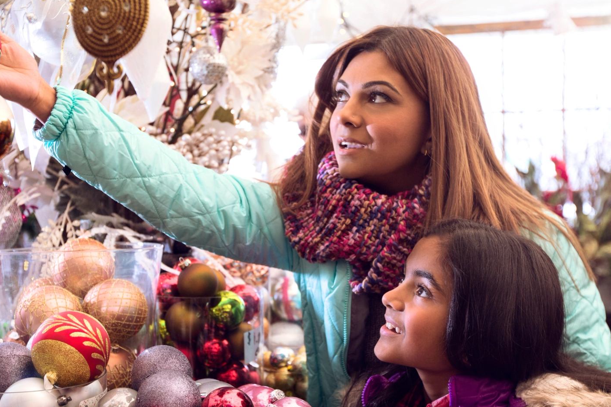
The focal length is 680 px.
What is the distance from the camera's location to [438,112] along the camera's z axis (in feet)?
3.80

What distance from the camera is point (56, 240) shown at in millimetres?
1152

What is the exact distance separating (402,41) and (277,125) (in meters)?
0.39

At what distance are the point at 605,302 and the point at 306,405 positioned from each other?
2.89m

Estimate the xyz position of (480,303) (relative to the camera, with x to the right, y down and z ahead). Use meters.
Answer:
(0.23, 0.13, 0.90)

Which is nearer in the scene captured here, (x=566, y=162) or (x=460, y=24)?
(x=566, y=162)

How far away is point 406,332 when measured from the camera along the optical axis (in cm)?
93

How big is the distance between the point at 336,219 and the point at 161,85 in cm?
37

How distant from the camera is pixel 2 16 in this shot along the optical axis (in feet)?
3.28

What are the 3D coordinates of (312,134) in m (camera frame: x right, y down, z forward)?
(0.01, -0.14, 1.36)

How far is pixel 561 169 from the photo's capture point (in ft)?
10.1

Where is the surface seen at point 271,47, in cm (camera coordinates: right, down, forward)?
(-7, -31, 135)

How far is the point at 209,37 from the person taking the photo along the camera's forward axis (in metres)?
1.33

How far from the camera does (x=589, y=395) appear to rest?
2.90 feet

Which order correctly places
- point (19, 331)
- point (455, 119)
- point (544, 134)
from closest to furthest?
point (19, 331)
point (455, 119)
point (544, 134)

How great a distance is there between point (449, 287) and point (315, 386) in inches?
17.4

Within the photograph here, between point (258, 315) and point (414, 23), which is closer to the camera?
point (258, 315)

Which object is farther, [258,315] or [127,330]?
[258,315]

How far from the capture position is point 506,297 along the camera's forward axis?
0.91m

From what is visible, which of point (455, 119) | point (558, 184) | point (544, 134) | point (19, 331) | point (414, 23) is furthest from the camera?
point (544, 134)

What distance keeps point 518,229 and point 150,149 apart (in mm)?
608

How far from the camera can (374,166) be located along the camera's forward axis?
1.17 meters

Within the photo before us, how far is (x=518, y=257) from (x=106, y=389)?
0.57 m
